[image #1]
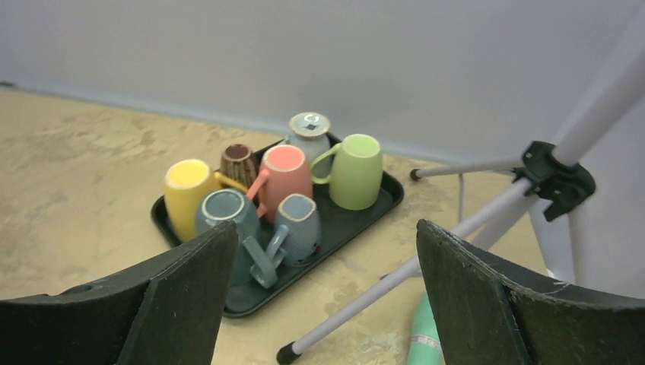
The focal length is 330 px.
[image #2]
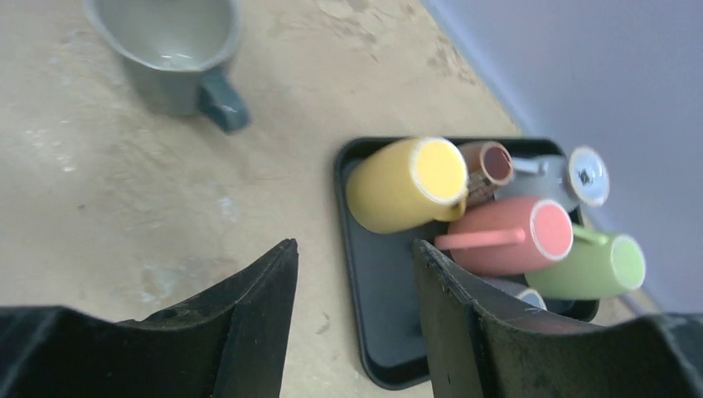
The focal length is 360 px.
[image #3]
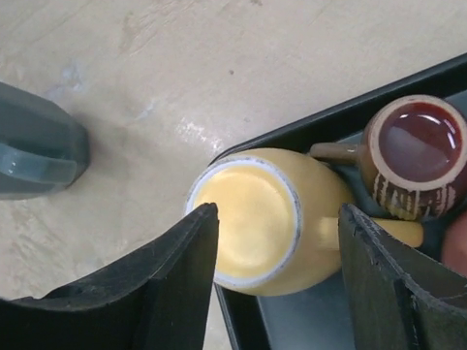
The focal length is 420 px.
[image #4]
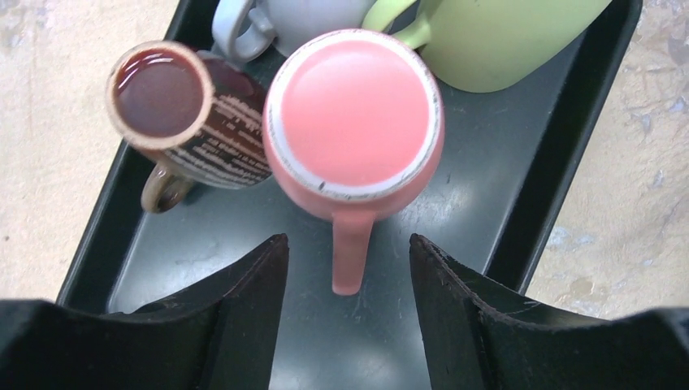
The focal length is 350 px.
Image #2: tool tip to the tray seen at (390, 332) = 232 mm.
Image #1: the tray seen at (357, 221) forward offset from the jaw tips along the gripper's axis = 234 mm.
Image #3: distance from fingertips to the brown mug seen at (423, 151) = 77 mm.
